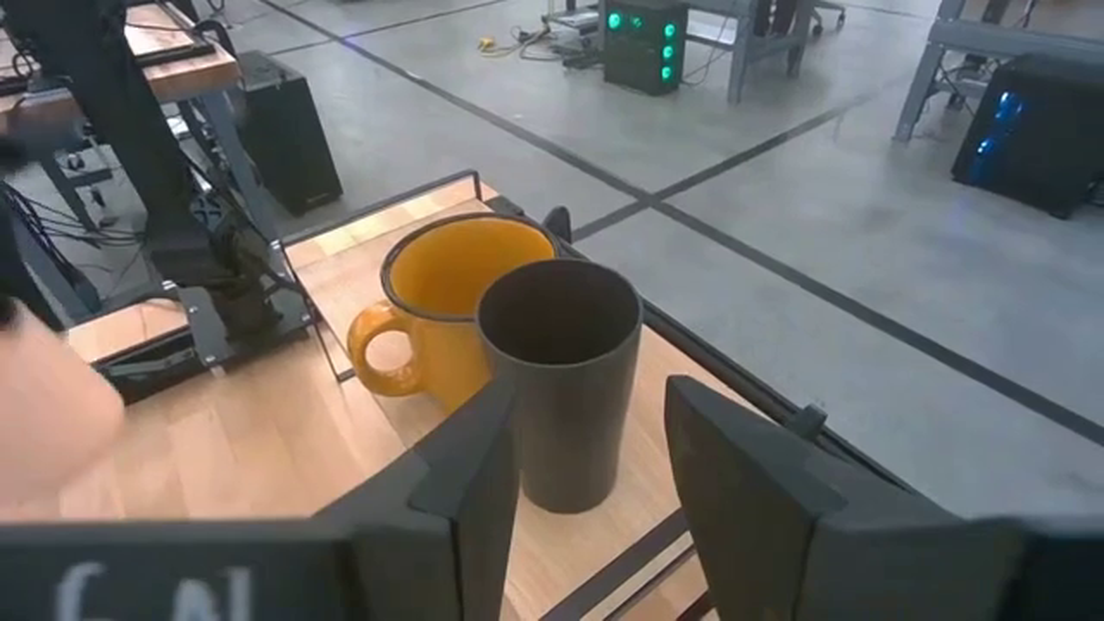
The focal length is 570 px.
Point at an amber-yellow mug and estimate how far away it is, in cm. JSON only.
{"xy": [451, 259], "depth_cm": 39.5}
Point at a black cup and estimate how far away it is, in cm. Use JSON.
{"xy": [561, 309], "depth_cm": 28.2}
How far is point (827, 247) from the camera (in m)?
2.111
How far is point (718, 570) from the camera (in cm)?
8.4
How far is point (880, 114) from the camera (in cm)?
294.5
